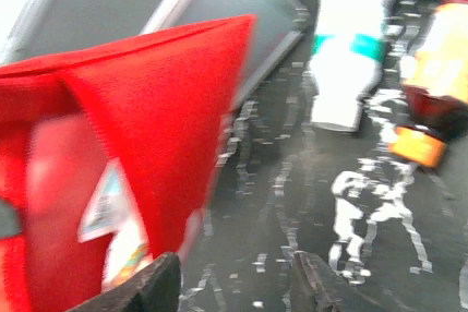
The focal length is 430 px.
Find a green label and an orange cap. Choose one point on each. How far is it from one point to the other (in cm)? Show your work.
Green label: pixel (364, 45), depth ≈ 27.8 cm
Orange cap: pixel (423, 148), depth ≈ 25.5 cm
Difference across the image ≈ 7.7 cm
Depth difference = 27.8 - 25.5 = 2.3 cm
Distance = sqrt(difference across the image^2 + depth difference^2) = sqrt(7.7^2 + 2.3^2) = 8.0 cm
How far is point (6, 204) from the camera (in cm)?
18.1
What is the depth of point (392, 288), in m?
0.292
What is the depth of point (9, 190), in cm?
18.3
